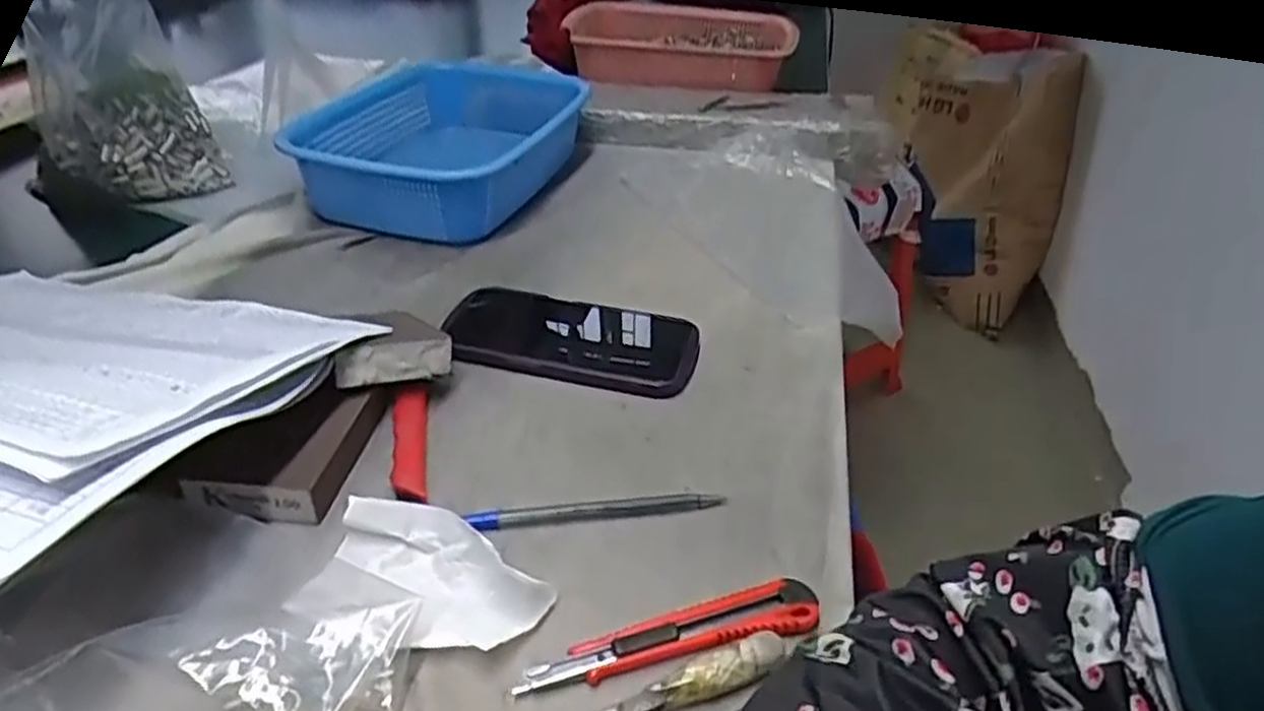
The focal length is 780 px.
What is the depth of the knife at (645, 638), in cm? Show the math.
Edges: (523, 674), (819, 602)
True span parallel to the image plane ≈ 13.5 cm
Span in the image = sqrt((819 - 523)^2 + (674 - 602)^2) = 305 px
Depth = focal length * true span / span in the image = 780 * 13.5 / 305 = 34.5 cm
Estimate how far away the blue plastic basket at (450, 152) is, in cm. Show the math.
Edges: (283, 125), (563, 166)
True span parallel to the image plane ≈ 26.4 cm
Span in the image = sqrt((563 - 283)^2 + (166 - 125)^2) = 283 px
Depth = focal length * true span / span in the image = 780 * 26.4 / 283 = 72.8 cm
